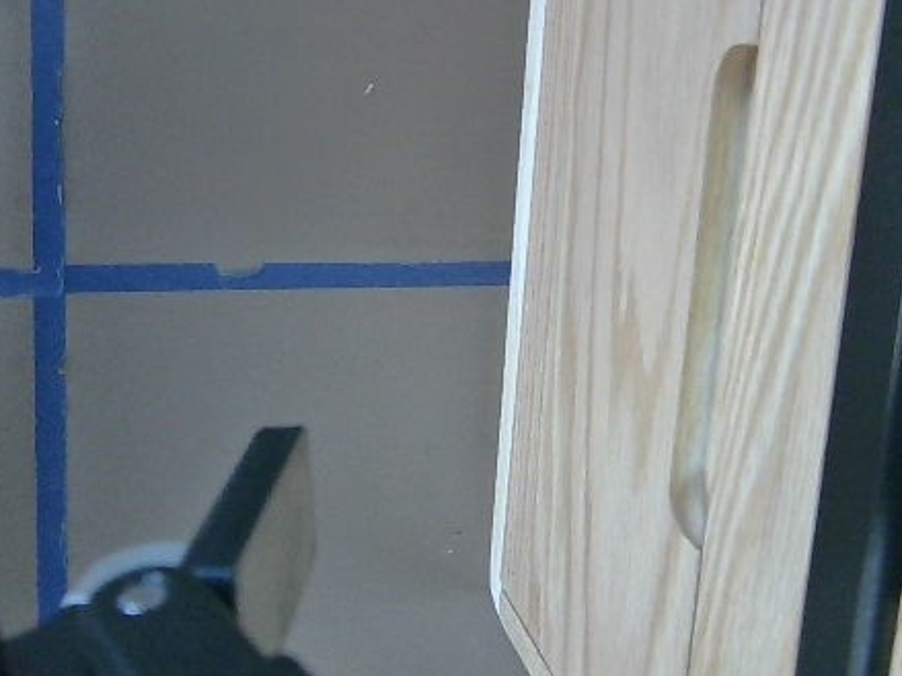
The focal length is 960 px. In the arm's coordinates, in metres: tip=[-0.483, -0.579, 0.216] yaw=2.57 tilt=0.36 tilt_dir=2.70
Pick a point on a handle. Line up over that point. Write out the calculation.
Handle: pixel (882, 350)
Spot straight below the gripper: (370, 238)
Gap right in the picture ≈ 0.023 m
Gap up in the picture ≈ 0.027 m, ignoring height (the point only appears below the landing spot because of the viewpoint)
Picture right, in the arm's axes = (cos(yaw), sin(yaw)) = (cos(2.57), sin(2.57)) = (-0.841, 0.541)
Picture up, in the arm's axes = (-sin(yaw), cos(yaw)) = (-0.541, -0.841)
Move = gap right * picture right + gap up * picture up = 0.023 * (-0.841, 0.541) + 0.027 * (-0.541, -0.841) = (-0.034, -0.010) m
Goal = tip + move = (-0.483, -0.579) + (-0.034, -0.010) = (-0.517, -0.589) m
Distance to move = sqrt((-0.034)^2 + (-0.010)^2) = 0.035 m
Lined up already (within 0.02 m)? 0.035 >= 0.02, so no
